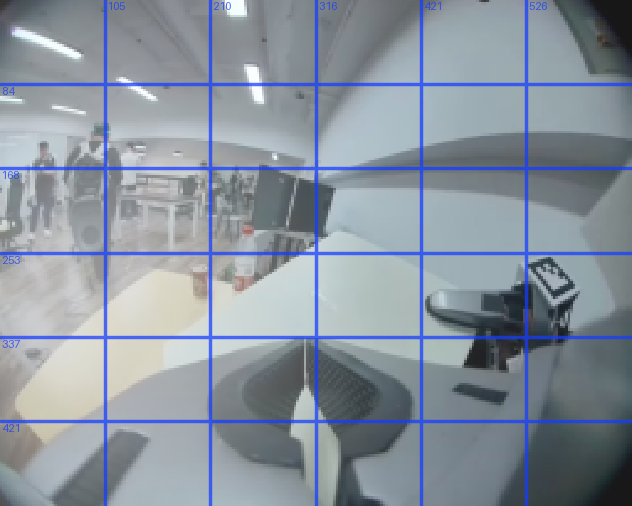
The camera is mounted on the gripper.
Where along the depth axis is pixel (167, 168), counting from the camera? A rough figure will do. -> 12 ft.
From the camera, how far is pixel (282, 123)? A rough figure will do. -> 12 ft.
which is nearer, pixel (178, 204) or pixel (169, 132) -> Pixel (178, 204).
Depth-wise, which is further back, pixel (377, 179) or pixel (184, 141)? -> Pixel (184, 141).
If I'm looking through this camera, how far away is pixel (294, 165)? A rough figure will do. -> 14 ft.
